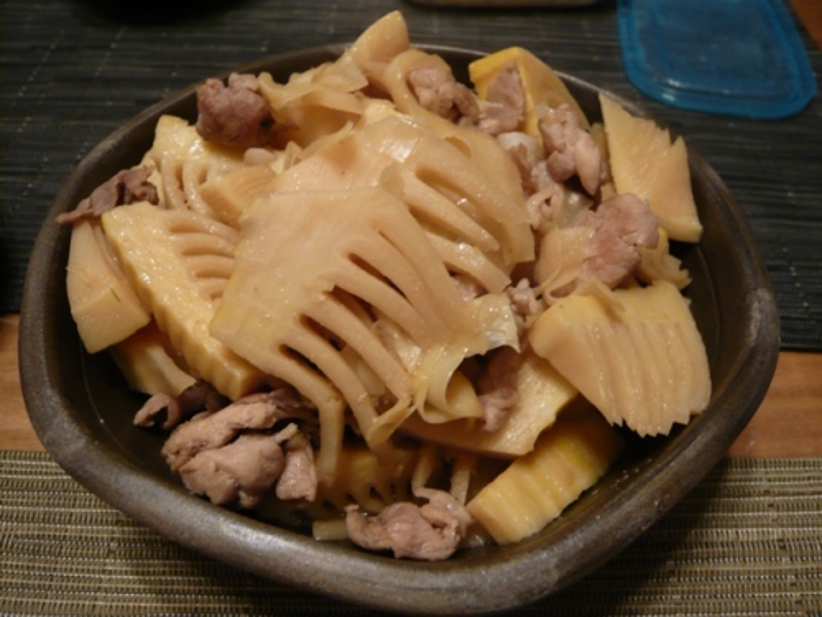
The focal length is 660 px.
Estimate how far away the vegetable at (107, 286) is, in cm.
28.0
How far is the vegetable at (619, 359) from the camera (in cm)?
25.3
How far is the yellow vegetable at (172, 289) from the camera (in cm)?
26.2
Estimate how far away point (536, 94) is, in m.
0.335
